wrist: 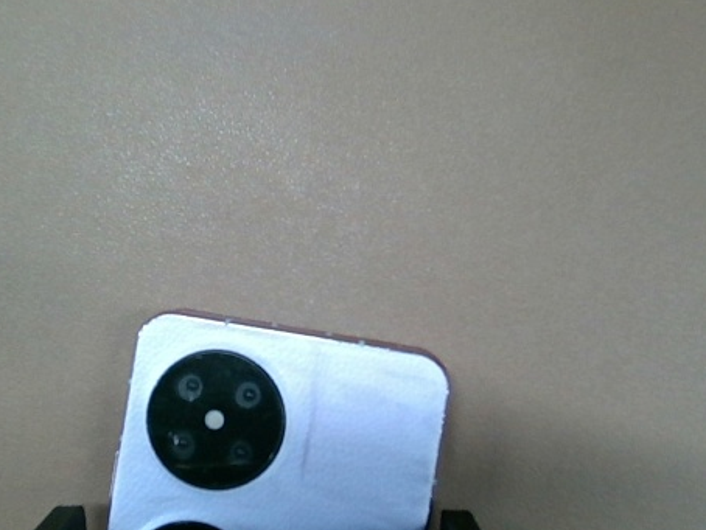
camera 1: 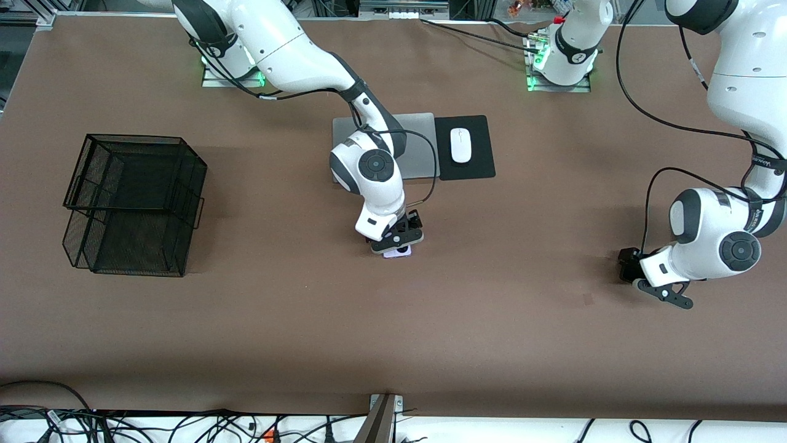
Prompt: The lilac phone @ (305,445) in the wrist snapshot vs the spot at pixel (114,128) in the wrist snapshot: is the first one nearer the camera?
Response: Yep.

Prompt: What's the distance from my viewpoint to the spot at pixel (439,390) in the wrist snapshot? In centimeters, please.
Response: In camera coordinates, the spot at pixel (439,390) in the wrist snapshot has a depth of 14 centimetres.

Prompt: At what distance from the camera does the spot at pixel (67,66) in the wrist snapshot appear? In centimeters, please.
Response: The spot at pixel (67,66) in the wrist snapshot sits 16 centimetres from the camera.

